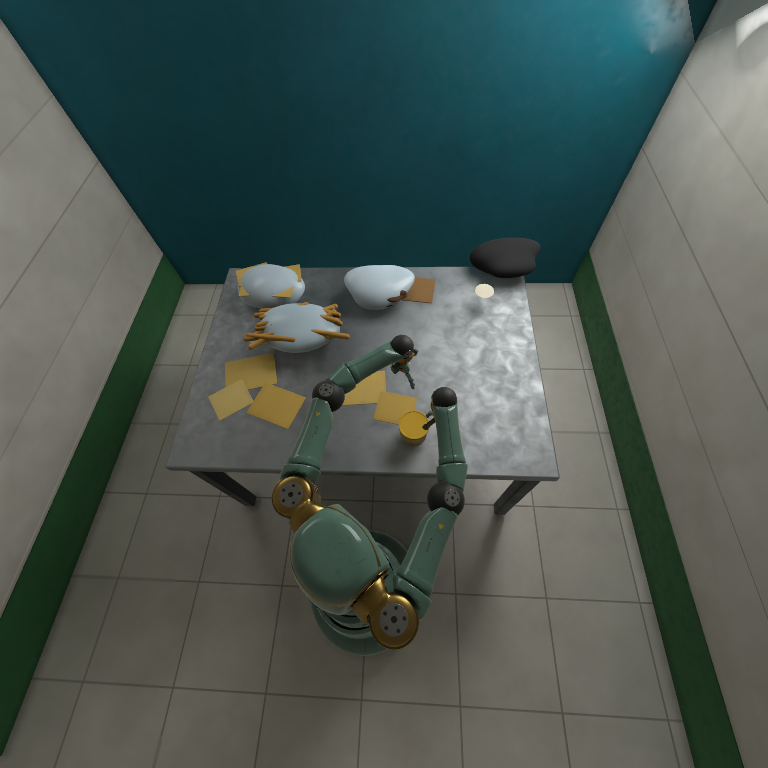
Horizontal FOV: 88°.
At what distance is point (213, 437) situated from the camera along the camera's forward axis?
1.429 m

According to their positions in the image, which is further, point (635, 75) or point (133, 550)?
point (133, 550)

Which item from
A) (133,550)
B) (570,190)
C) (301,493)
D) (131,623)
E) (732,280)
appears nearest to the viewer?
(301,493)

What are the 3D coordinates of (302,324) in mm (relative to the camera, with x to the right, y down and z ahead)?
(-315, -230, 1519)

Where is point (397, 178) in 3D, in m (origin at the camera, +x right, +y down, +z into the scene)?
(0.070, -1.070, 2.046)

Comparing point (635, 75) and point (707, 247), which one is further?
point (635, 75)

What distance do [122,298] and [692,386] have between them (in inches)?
109.83

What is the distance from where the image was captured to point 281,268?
5.486 ft

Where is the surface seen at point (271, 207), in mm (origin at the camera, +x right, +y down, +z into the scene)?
(-638, -1002, 2230)

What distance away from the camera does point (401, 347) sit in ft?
3.542

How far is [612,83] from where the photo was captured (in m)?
1.640

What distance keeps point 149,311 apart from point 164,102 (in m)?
1.149

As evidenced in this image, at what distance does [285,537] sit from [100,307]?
1.532m

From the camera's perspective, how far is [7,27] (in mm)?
1564

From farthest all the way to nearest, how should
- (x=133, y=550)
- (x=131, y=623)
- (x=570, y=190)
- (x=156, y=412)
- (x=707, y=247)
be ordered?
1. (x=156, y=412)
2. (x=570, y=190)
3. (x=133, y=550)
4. (x=131, y=623)
5. (x=707, y=247)

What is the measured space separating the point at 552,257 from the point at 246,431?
209.6cm

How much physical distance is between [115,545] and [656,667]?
2.503 metres

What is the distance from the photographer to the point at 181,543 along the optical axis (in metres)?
1.944

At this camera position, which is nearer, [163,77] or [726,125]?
[726,125]

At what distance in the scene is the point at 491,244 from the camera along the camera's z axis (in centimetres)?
167.8

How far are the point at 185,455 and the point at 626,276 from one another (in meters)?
2.162

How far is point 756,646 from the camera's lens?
3.987 ft

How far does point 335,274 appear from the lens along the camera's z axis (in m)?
1.798
